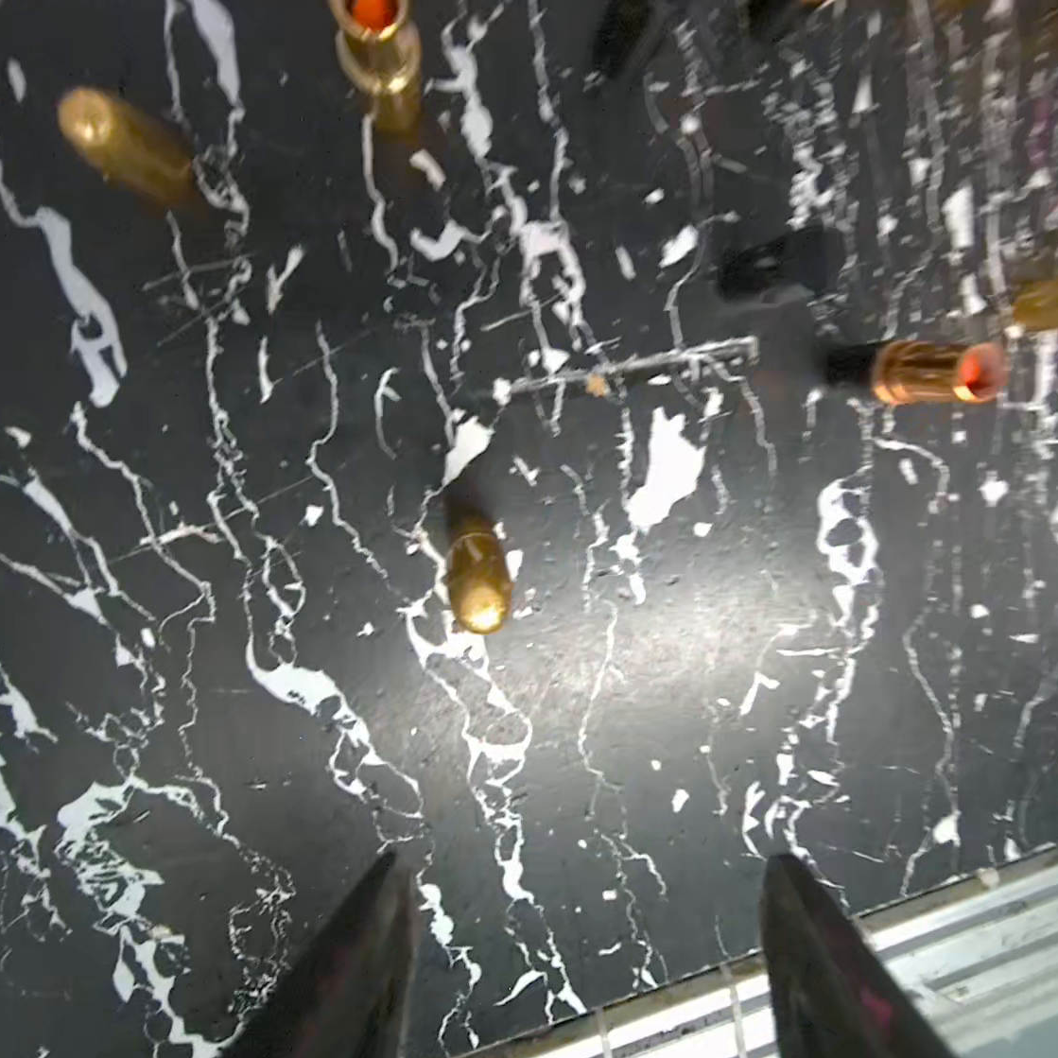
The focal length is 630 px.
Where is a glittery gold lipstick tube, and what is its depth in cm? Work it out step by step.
Location: (374, 42)
Edge pixels: (339, 59), (420, 46)
Apparent span = sqrt((420 - 339)**2 + (59 - 46)**2) = 82 px
Physical span ~ 1.9 cm
Distance = focal length * physical span / apparent span = 630 * 1.9 / 82 = 14.6 cm
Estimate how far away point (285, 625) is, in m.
0.22
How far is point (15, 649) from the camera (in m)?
0.20
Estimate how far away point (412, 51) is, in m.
0.16
